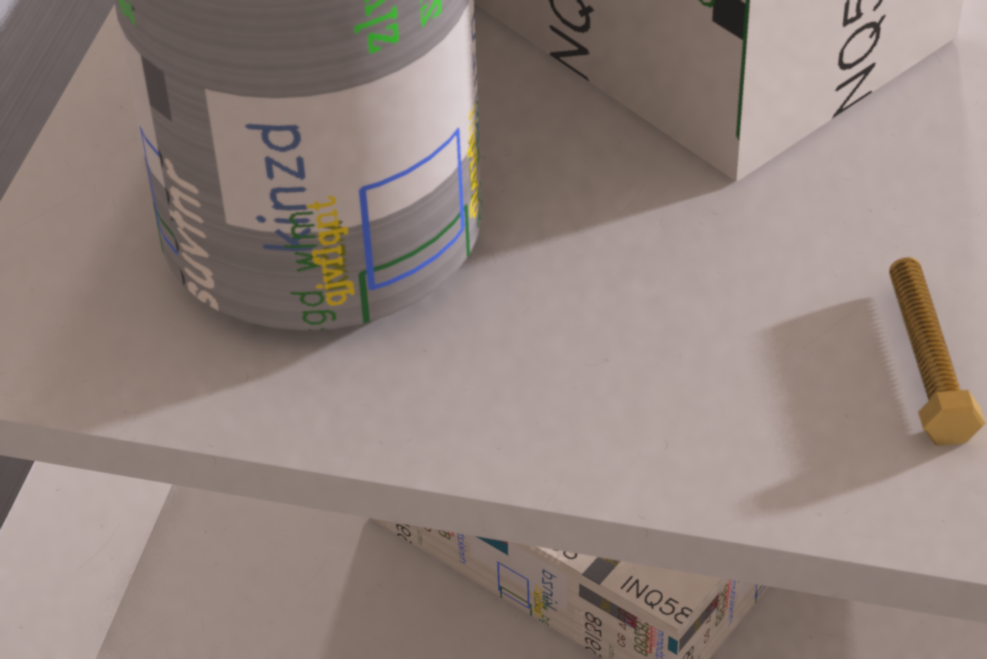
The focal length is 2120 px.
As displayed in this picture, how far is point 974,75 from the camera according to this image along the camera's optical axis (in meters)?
0.432

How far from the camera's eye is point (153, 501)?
0.731m

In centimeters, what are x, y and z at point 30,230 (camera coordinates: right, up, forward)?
(-8.9, 1.9, 40.7)

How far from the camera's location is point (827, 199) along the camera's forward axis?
1.337ft

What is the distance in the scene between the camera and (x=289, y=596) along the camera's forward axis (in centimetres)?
51.7

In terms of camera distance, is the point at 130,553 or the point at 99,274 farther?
the point at 130,553

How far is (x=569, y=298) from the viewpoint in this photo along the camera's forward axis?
0.391 m

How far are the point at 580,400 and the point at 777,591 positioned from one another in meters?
0.159

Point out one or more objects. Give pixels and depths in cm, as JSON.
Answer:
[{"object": "bolt", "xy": [933, 360], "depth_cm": 36.8}]

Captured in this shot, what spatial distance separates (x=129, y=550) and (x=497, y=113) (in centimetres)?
33.6

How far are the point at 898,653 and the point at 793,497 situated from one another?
0.158 metres

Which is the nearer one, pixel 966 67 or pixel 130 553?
pixel 966 67

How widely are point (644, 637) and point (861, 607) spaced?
0.199 feet

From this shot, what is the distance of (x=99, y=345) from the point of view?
0.386 meters

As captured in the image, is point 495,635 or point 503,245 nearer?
point 503,245

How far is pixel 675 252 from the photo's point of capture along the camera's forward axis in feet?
1.307

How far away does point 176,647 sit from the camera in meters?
0.508

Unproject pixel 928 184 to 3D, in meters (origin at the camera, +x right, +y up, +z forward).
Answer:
(0.084, 0.028, 0.410)
